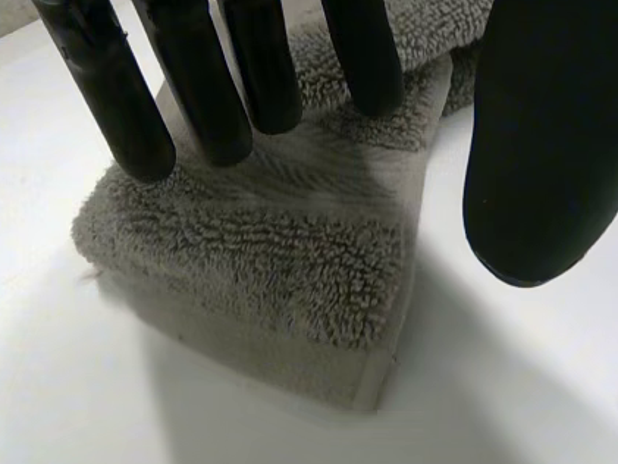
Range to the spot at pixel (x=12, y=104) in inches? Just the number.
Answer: 17.7
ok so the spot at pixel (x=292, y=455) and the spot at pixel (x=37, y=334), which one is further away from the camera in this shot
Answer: spot at pixel (x=37, y=334)
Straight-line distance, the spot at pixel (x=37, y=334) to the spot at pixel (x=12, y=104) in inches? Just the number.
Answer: 11.7
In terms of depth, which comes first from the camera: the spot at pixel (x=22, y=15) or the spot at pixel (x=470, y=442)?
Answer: spot at pixel (x=470, y=442)
